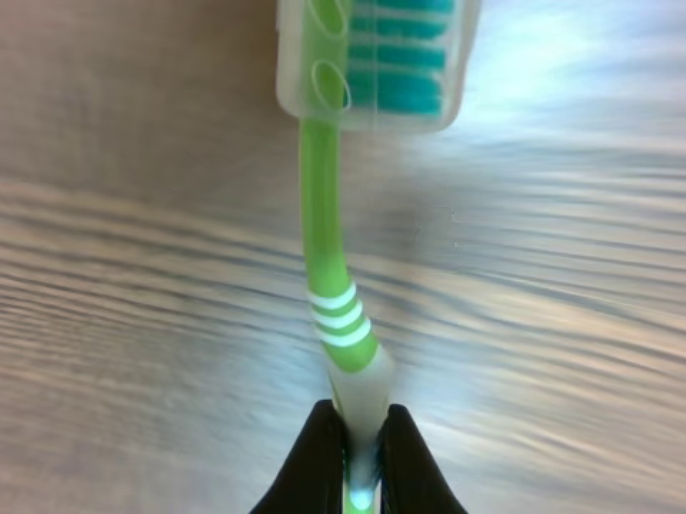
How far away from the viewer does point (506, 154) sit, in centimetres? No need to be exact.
13 centimetres.
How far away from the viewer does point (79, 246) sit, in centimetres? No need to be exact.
15 centimetres.
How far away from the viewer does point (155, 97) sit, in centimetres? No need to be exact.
13 centimetres.
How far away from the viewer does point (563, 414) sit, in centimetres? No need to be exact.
16 centimetres.
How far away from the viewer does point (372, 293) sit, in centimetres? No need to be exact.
15 centimetres.
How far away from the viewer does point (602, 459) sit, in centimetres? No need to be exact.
17 centimetres.
